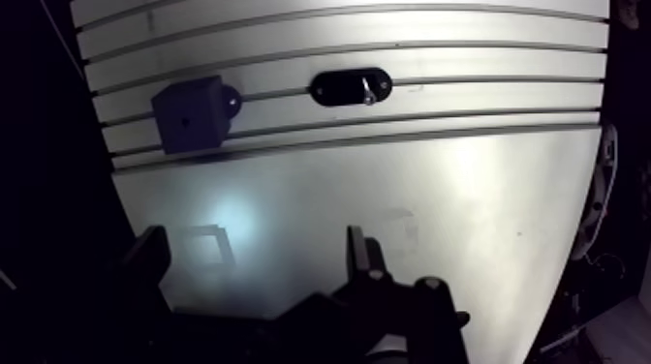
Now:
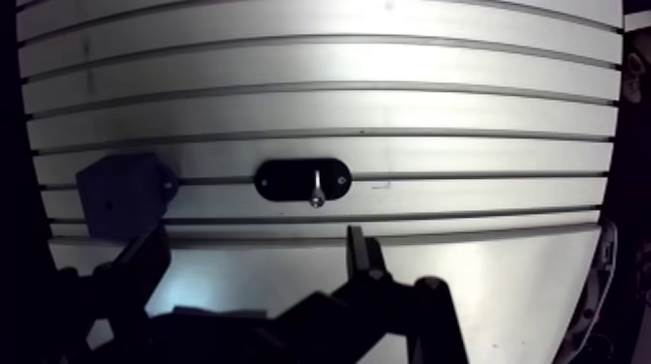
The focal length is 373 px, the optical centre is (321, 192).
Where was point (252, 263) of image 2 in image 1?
[310, 164]
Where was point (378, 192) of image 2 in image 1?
[413, 94]
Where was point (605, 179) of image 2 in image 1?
[602, 85]
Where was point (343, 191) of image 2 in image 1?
[385, 94]
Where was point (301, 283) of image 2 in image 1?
[353, 178]
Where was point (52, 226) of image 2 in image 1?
[114, 160]
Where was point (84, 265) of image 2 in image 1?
[149, 190]
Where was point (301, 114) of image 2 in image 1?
[346, 33]
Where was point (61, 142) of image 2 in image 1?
[122, 79]
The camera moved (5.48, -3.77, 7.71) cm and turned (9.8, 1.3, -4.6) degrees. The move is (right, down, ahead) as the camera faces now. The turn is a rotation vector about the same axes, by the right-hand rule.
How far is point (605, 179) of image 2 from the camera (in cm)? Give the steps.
Same point in image 1: (602, 85)
Lens distortion: too large to triangulate
Depth by eye ≈ 40.8 cm
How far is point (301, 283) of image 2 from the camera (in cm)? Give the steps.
Same point in image 1: (353, 178)
Lens distortion: small
Without the rotation = (353, 178) rotated by (-9.8, -1.3, 4.6) degrees = (343, 244)
Shift in x = 343 - 301 = 42 px
Pixels from centre = 343 - 321 = 22 px
Depth = (focal length · move right - pixels from centre · move ahead) / shift = (373 · 5.48 - 22 · 7.71) / 42 = (2044.04 - 169.62) / 42 = 1874.42 / 42 = 44.6 cm
